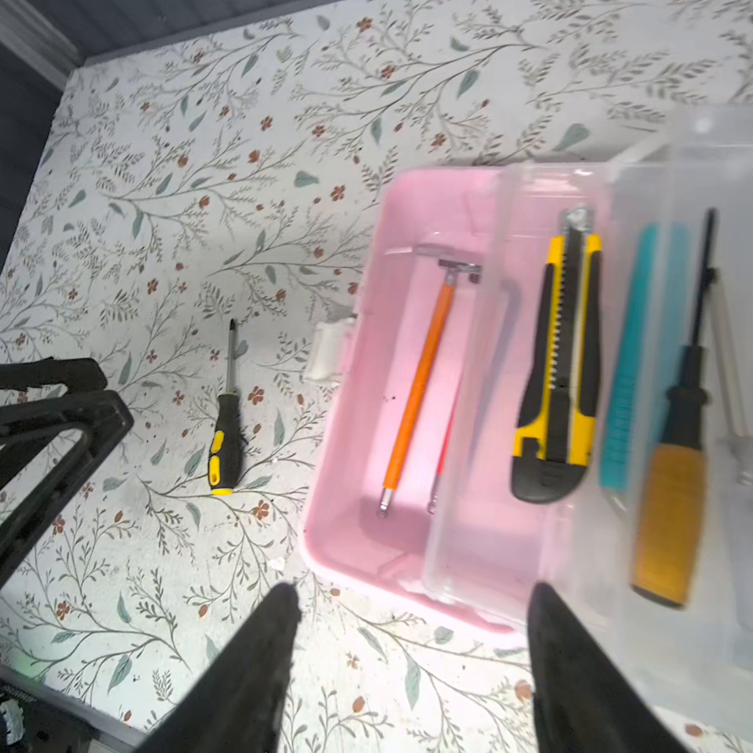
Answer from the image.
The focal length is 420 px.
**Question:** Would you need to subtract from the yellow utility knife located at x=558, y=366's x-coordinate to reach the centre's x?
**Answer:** Yes.

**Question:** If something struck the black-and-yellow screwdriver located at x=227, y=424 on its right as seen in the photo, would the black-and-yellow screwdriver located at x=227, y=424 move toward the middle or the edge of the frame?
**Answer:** The edge.

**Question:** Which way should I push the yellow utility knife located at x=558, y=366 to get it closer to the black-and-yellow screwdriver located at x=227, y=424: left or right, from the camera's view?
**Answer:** Left.

